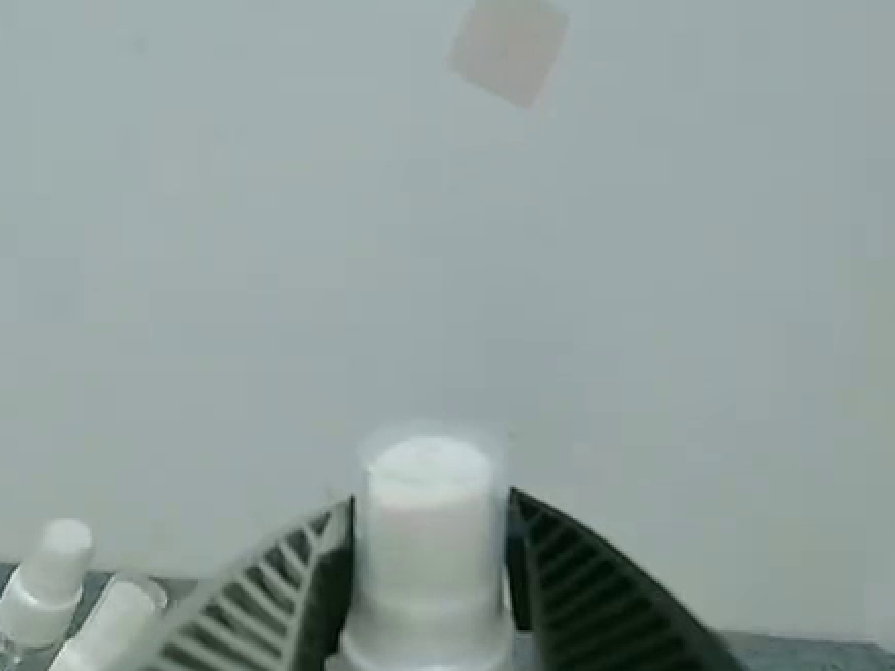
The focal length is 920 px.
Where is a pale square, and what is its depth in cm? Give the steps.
Position in the image: (506, 41)
Edges: (465, 18), (552, 62)
Apparent span = √((552 - 465)² + (62 - 18)²) = 97 px
Actual span ≈ 5.8 cm
Depth = focal length × actual span / apparent span = 920 × 5.8 / 97 = 55.0 cm
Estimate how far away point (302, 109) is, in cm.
49.7
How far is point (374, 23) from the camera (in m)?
0.495
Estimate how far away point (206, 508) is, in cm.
55.7
